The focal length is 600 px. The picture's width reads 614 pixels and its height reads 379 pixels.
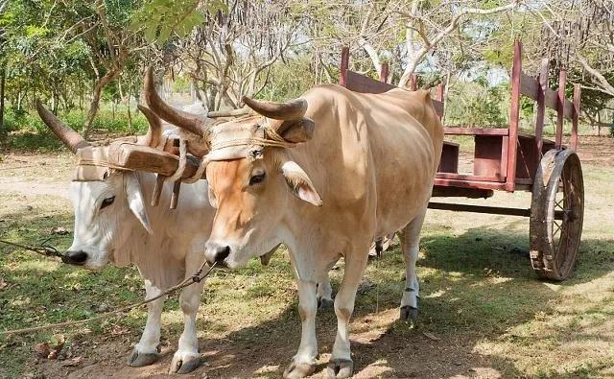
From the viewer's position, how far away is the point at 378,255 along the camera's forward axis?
6.41 metres

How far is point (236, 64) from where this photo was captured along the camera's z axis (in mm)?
21812

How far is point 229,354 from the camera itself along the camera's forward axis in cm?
396

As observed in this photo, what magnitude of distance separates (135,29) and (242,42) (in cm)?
1256

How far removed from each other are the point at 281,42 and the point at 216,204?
41.4 feet

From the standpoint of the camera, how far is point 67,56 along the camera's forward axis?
15.3m

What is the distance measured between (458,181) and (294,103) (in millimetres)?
2910

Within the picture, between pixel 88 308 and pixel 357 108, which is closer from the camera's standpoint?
pixel 357 108

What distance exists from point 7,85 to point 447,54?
17365 millimetres

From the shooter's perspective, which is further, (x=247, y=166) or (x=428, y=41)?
(x=428, y=41)

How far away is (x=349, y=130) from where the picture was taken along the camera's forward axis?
354 cm

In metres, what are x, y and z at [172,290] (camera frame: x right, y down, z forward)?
(-0.71, 0.53, 3.19)

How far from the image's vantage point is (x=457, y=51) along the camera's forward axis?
17125 mm

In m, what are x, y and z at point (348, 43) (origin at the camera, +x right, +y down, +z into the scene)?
(1.04, -3.64, 15.09)

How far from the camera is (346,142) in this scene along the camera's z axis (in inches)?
137

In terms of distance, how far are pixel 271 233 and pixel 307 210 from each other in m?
0.30

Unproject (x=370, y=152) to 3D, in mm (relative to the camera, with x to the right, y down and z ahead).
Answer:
(386, -226, 3650)

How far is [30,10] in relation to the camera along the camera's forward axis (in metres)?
14.0

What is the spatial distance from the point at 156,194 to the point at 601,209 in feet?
27.5

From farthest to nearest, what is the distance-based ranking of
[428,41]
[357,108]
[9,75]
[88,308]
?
[9,75]
[428,41]
[88,308]
[357,108]

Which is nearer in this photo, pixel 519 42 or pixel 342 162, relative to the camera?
pixel 342 162

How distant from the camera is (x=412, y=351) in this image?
401 centimetres

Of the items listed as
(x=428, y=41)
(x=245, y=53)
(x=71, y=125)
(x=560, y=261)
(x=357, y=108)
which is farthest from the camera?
(x=71, y=125)
